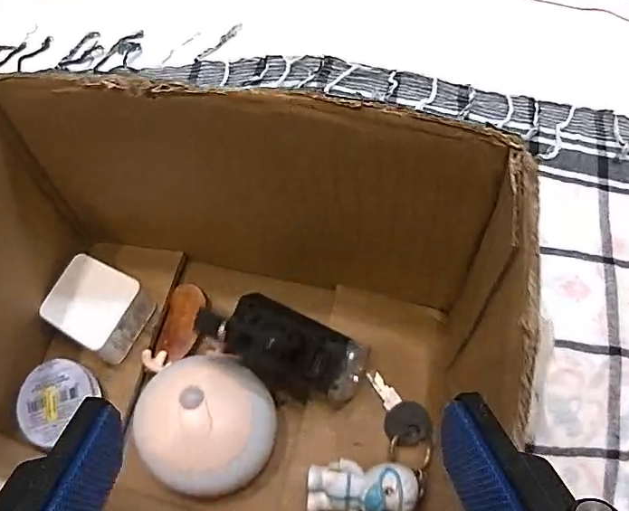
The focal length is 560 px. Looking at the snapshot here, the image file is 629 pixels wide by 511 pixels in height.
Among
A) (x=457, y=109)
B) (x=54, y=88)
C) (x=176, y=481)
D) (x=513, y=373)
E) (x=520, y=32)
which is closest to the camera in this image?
(x=513, y=373)

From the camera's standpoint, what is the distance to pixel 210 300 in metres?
0.31

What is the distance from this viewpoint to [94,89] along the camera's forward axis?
0.668ft

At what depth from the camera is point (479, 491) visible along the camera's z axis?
95 millimetres

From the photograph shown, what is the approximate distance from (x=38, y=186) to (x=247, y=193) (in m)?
0.12

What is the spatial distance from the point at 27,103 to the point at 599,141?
1.206 ft

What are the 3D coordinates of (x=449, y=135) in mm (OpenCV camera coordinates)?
(46, -40, 182)

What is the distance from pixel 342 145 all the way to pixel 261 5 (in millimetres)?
322

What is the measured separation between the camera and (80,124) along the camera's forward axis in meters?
0.23

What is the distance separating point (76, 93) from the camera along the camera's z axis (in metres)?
0.21

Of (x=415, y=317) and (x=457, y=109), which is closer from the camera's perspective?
(x=415, y=317)

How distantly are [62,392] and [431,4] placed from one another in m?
0.42

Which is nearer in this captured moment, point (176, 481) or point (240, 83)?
point (176, 481)

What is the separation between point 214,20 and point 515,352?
41.0cm

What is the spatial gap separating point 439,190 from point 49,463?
0.17 m

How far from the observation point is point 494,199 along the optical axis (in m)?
0.20

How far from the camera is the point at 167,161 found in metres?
0.24

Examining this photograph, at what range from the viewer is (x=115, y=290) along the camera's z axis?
28.1 cm

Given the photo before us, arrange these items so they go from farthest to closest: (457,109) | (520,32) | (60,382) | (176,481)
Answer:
(520,32) → (457,109) → (60,382) → (176,481)

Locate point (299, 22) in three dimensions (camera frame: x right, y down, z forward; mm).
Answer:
(-11, -198, 445)

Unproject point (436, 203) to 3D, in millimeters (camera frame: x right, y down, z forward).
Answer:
(48, -20, 215)

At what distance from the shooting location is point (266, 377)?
26.6cm

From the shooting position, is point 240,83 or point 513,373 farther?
point 240,83
